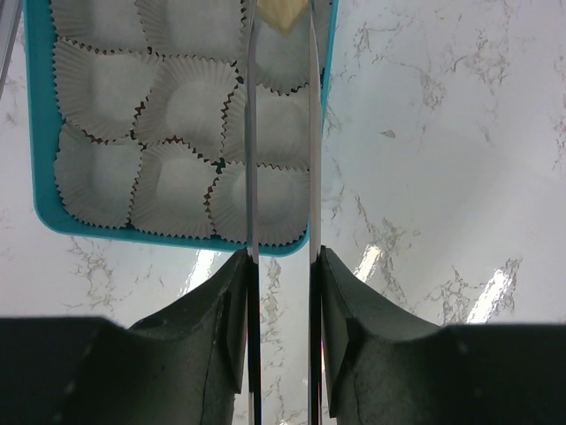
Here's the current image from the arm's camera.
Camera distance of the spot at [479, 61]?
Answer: Somewhere near 10.0 inches.
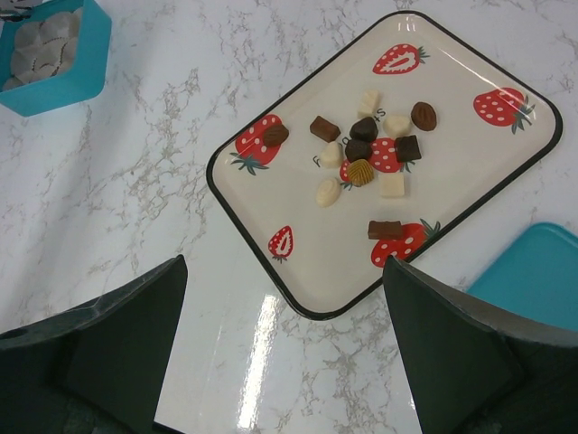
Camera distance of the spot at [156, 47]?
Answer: Somewhere near 23.3 inches.
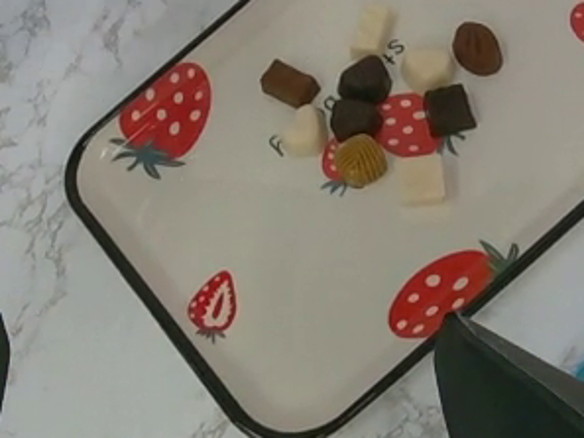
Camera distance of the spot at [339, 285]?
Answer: Somewhere near 17.7 inches.
